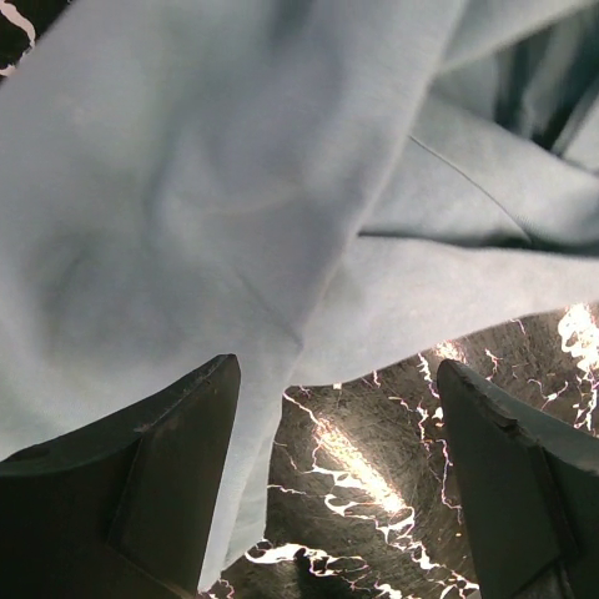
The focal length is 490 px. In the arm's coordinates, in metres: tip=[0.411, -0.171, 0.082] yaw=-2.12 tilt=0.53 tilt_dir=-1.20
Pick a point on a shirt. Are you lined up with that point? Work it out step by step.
Shirt: at (191, 186)
Where the gripper would land: (304, 313)
Error right in the image: about -0.035 m
Error up in the image: about 0.047 m
Image right, in the arm's axes = (cos(yaw), sin(yaw)) = (cos(-2.12), sin(-2.12)) = (-0.522, -0.853)
Image up, in the arm's axes = (-sin(yaw), cos(yaw)) = (0.853, -0.522)
Move = error right * image right + error up * image up = -0.035 * (-0.522, -0.853) + 0.047 * (0.853, -0.522) = (0.058, 0.005) m
New position = tip + move = (0.411, -0.171) + (0.058, 0.005) = (0.469, -0.166) m
Distance to move = sqrt(0.058^2 + 0.005^2) = 0.058 m
Lined up (within 0.02 m)? 0.058 >= 0.02, so no
